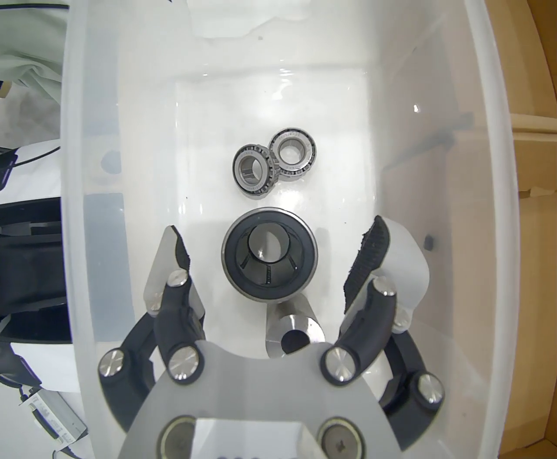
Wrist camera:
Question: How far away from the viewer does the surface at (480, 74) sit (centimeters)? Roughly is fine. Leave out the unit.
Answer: 8

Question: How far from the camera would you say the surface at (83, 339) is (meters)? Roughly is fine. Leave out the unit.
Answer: 0.08

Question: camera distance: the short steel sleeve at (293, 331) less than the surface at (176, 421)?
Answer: No

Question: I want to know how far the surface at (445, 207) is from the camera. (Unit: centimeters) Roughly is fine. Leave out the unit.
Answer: 11

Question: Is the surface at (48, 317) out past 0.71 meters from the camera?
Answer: No

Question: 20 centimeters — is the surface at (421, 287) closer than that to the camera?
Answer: Yes

